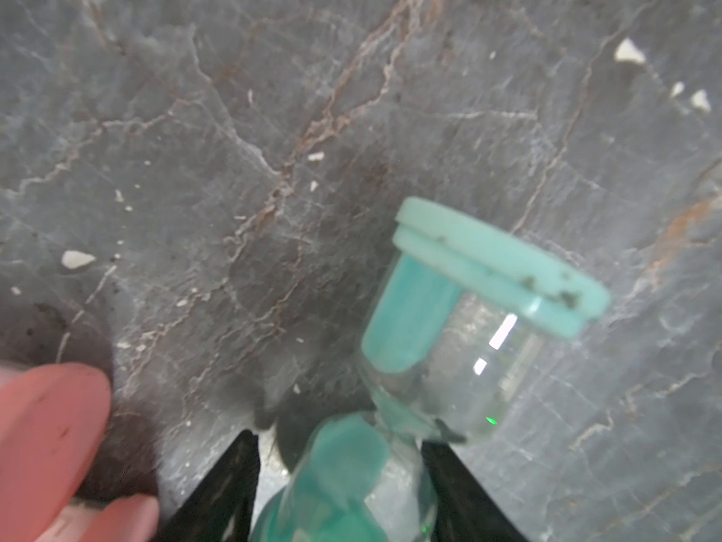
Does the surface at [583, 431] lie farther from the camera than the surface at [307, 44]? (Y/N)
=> Y
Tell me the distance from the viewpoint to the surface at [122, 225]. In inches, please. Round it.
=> about 3 in
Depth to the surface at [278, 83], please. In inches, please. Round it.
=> about 3 in
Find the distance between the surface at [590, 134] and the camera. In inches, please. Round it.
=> about 3 in
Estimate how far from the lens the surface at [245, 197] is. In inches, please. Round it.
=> about 3 in
